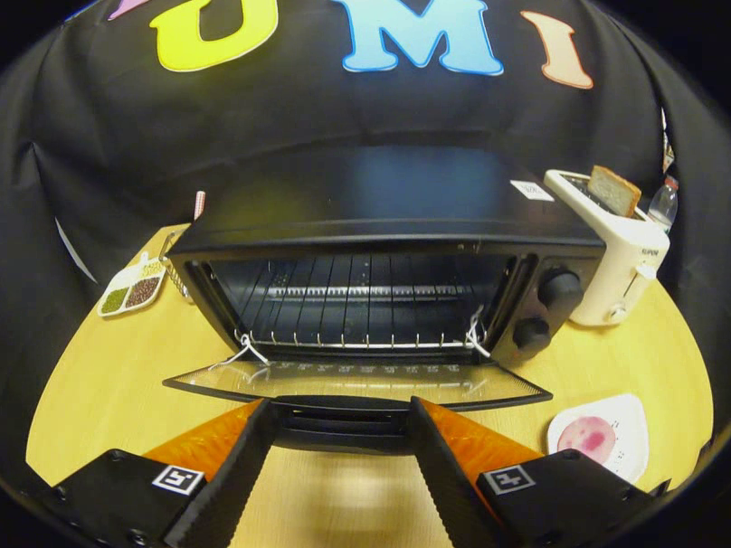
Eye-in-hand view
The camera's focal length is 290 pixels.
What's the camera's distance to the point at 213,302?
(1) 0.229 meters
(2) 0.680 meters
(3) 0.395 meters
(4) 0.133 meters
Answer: 1
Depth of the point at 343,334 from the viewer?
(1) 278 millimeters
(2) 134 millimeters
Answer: 1
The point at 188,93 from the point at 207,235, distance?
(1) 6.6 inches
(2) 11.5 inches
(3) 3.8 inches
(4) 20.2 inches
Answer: 4
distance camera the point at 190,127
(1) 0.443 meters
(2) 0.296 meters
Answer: 1
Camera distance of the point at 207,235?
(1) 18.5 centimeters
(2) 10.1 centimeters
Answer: 1
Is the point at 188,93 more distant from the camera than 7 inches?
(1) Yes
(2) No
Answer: 1
